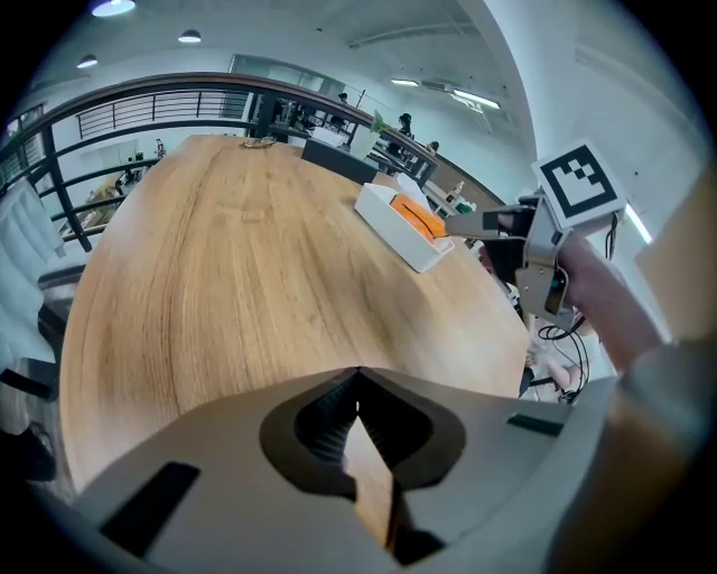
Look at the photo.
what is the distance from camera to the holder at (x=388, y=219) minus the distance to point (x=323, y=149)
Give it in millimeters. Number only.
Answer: -115
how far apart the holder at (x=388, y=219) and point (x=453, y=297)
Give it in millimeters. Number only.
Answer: 209
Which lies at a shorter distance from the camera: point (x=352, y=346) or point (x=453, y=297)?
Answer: point (x=352, y=346)
